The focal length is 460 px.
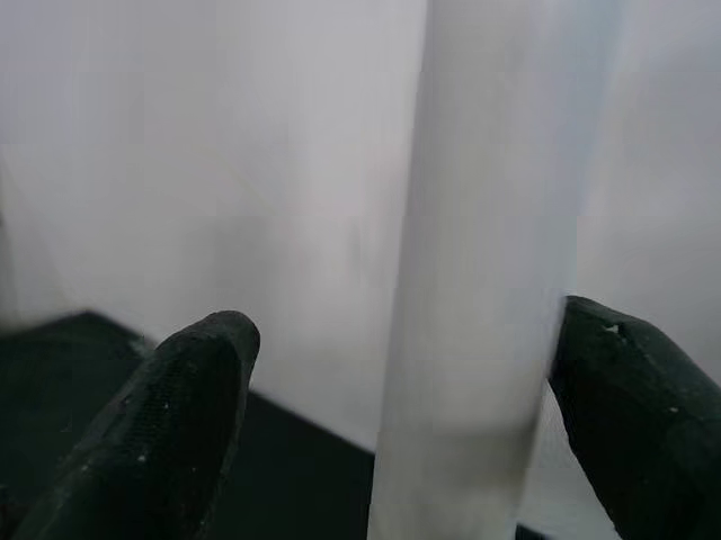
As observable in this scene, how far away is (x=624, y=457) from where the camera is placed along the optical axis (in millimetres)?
67

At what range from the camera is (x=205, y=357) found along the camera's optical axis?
0.244 ft

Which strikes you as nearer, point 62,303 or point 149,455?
point 149,455

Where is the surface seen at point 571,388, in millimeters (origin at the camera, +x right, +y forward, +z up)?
(36, 80, -21)

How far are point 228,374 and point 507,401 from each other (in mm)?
50

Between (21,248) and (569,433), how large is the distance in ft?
3.395

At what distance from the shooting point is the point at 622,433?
0.068 metres

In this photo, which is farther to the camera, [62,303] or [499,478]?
[62,303]

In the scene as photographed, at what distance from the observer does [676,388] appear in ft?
0.210

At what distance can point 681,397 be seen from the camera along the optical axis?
0.063 m

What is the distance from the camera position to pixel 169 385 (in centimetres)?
6.7

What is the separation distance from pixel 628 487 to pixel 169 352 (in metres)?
0.073

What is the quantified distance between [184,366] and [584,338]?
0.219 ft

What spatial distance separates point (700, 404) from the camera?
0.061m

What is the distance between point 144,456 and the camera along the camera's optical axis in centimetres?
5.8

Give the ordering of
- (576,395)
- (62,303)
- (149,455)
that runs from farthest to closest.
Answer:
(62,303)
(576,395)
(149,455)

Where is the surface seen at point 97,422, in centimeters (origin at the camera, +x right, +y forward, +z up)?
(-3.8, 6.4, -2.1)

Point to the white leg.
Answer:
(484, 280)
